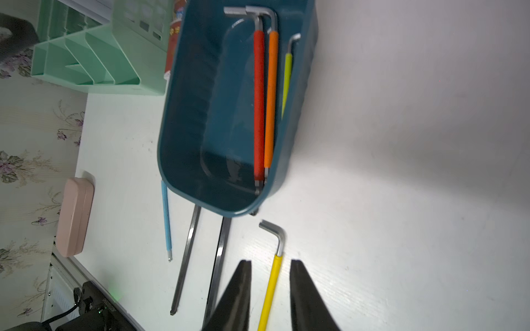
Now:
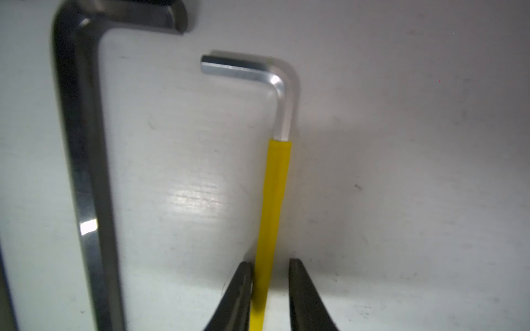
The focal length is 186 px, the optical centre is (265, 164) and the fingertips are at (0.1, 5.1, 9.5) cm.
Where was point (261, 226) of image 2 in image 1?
[269, 279]
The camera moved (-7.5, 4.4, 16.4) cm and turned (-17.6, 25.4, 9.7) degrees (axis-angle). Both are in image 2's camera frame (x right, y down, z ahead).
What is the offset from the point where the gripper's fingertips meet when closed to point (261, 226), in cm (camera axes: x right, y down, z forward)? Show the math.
Match in image 1: (269, 279)
Lens distortion: small, but non-square pixels can throw off triangulation
Depth by eye ≈ 7.5 cm
Right of the camera ≈ -0.1 cm
Down from the camera ≈ 2.3 cm
Offset = (right, down, depth) - fingertips = (-0.1, 2.3, 7.5) - (0.1, 5.1, 9.5) = (-0.2, -2.8, -2.0) cm
Would closing now pinch that exact spot? no
